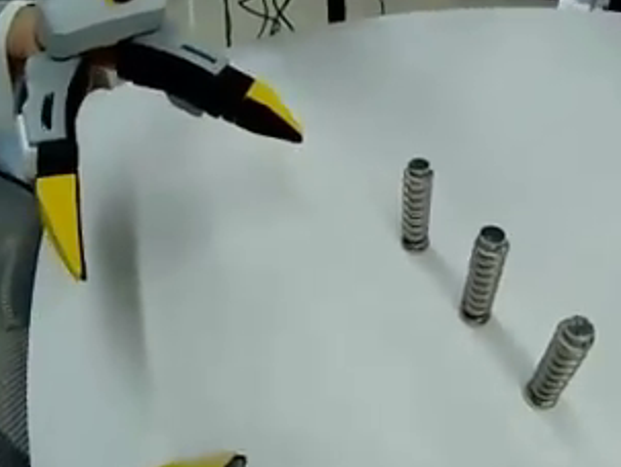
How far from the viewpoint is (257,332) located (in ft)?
0.740

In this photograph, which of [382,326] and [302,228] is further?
[302,228]

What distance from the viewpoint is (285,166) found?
13.24 inches

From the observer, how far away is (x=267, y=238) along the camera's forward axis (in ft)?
0.914

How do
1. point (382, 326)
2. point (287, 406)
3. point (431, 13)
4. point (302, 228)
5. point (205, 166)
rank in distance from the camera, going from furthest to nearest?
point (431, 13)
point (205, 166)
point (302, 228)
point (382, 326)
point (287, 406)

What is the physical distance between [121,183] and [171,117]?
4.44 inches

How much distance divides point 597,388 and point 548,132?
0.837ft

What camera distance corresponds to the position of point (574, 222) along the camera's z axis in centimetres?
25.3

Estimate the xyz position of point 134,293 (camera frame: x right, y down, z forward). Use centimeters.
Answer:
(-11.4, 3.5, 26.1)

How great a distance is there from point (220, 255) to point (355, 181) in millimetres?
109

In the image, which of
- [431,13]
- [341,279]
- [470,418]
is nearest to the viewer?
[470,418]

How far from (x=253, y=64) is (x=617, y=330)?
497 millimetres

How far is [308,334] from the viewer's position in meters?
0.220

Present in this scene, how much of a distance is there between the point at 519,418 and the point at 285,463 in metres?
0.107

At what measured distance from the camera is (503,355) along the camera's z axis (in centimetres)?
19.2

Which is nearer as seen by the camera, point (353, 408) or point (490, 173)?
point (353, 408)

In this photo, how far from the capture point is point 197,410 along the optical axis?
197mm

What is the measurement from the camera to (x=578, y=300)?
0.207 meters

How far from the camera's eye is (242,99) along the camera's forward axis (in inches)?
10.36

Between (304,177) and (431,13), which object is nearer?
(304,177)

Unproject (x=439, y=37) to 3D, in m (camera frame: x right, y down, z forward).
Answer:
(0.165, -0.281, 0.553)

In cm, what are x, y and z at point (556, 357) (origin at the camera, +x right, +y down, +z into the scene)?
(9.3, 4.7, 14.2)

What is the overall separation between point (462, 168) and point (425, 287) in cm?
12.2
